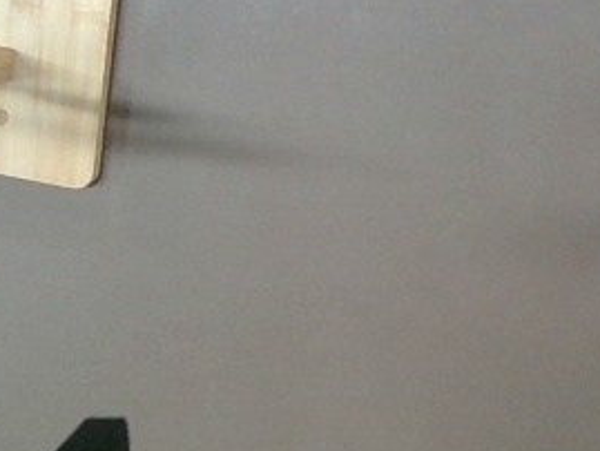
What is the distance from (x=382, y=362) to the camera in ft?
2.241

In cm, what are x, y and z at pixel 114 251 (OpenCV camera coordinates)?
(-13.9, 1.8, 69.9)

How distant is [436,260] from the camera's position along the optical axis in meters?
0.653

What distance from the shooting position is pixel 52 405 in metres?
0.745

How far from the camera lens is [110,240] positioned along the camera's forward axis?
69.7 centimetres

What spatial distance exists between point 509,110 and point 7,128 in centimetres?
37.2

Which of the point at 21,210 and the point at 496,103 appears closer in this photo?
the point at 496,103

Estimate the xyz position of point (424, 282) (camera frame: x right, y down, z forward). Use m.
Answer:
(0.096, 0.043, 0.659)

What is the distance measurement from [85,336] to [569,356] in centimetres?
37.9

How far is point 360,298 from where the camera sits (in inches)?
26.46

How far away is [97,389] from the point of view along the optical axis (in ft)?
2.409

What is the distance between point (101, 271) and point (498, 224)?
1.012 ft

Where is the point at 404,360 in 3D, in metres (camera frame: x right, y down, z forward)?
(0.083, 0.104, 0.679)

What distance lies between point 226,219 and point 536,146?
240 millimetres

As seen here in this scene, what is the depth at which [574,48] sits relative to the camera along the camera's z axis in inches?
23.27

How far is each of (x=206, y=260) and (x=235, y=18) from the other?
18.5 cm

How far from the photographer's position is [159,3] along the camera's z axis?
2.102ft

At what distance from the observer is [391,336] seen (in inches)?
26.61

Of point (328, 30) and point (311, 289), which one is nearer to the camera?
point (328, 30)

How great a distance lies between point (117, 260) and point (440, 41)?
11.83 inches

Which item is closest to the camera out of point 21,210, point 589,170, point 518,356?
point 589,170

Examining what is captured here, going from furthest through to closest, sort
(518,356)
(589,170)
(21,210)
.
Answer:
(21,210), (518,356), (589,170)

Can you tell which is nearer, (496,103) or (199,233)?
(496,103)
